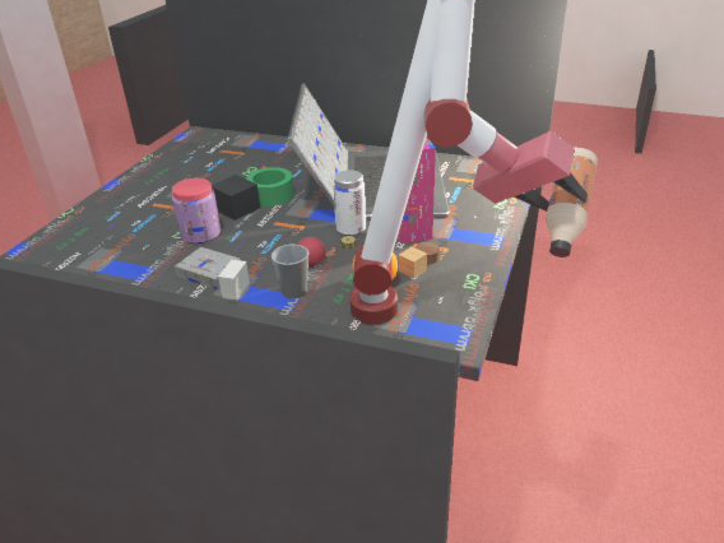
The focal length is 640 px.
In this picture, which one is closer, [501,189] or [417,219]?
[501,189]

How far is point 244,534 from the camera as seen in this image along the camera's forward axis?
39.32 inches

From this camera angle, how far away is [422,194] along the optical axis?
1.253m

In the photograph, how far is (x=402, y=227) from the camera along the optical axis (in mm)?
1284

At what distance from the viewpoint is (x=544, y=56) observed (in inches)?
57.54

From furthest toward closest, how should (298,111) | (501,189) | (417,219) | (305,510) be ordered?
(298,111) → (417,219) → (501,189) → (305,510)

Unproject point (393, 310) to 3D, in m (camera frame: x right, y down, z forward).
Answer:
(0.053, 0.066, 1.093)

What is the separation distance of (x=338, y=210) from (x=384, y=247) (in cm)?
31.1

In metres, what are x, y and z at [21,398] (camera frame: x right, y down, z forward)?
(-0.537, 0.200, 1.005)

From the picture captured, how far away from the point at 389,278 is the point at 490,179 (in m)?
0.225

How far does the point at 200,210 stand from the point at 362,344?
0.714 m

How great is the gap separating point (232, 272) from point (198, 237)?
0.207 meters

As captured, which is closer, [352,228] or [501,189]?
[501,189]

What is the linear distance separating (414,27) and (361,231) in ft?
1.777

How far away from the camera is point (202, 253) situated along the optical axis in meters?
1.254

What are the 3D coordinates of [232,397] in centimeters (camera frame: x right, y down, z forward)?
(-16.4, 16.0, 81.6)

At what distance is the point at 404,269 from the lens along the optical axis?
1.211m

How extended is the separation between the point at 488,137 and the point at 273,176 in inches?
28.86

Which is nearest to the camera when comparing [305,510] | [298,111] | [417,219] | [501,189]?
[305,510]

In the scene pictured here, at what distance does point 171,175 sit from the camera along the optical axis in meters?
1.613

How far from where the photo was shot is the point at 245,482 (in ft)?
3.003

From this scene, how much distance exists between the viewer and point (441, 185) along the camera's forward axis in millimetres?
1488
